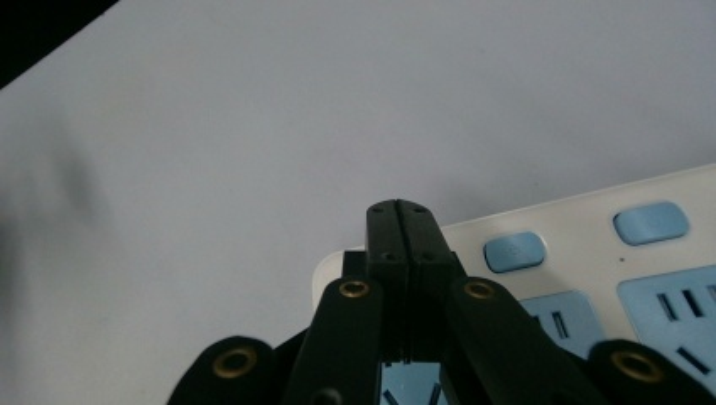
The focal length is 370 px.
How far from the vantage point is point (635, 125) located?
156mm

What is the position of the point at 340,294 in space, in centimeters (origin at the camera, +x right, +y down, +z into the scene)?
(-0.3, 1.7, 6.9)

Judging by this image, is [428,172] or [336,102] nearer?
[428,172]

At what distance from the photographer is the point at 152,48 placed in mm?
302

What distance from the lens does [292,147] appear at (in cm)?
21.1

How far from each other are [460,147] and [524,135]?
2.9 centimetres

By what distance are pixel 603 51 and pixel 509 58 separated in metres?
0.04

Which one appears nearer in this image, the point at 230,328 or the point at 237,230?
the point at 230,328

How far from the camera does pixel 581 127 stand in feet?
0.54

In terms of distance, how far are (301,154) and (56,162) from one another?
211 mm

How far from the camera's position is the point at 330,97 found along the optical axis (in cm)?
21.8

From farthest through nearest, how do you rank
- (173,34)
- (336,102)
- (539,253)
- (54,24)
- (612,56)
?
(54,24) → (173,34) → (336,102) → (612,56) → (539,253)

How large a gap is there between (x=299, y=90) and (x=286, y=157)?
0.159 ft

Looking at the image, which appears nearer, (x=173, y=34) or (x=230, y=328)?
(x=230, y=328)

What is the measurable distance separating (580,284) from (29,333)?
0.947 feet

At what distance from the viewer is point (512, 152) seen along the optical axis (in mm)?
169

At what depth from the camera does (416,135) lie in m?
0.19

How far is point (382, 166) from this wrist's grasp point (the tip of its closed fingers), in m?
0.08

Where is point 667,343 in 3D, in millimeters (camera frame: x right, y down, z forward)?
(86, 39, 101)

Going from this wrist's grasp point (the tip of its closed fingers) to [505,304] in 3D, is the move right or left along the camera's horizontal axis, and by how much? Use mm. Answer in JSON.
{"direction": "right", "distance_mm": 17}

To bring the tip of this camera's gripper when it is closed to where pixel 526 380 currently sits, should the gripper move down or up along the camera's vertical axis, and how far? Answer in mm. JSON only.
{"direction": "down", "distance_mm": 17}

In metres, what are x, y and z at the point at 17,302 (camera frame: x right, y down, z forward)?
(-0.215, 0.064, 0.231)

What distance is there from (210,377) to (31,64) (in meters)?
0.45

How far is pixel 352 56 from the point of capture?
0.23 meters

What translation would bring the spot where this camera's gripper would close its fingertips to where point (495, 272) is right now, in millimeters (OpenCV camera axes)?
(38, 17, 11)

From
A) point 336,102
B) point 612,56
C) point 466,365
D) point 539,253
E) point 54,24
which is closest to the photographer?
point 466,365

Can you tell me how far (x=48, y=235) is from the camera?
0.812 feet
